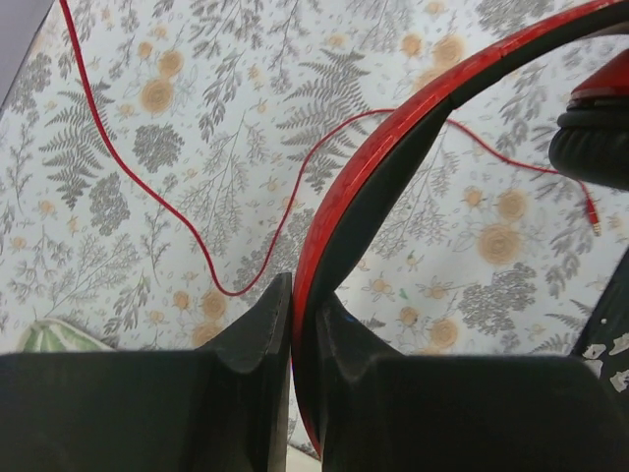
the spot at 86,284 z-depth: 45.7 cm
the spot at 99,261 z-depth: 45.5 cm
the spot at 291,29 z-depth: 42.4 cm
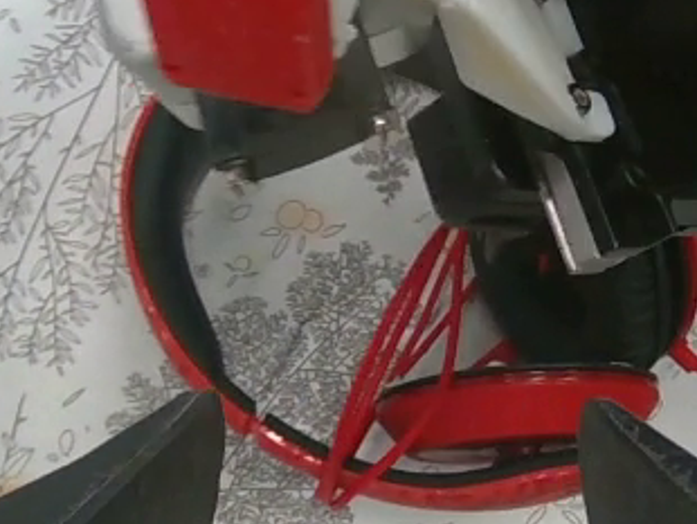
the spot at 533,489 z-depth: 24.2 cm
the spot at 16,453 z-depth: 29.6 cm
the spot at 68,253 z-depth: 30.7 cm
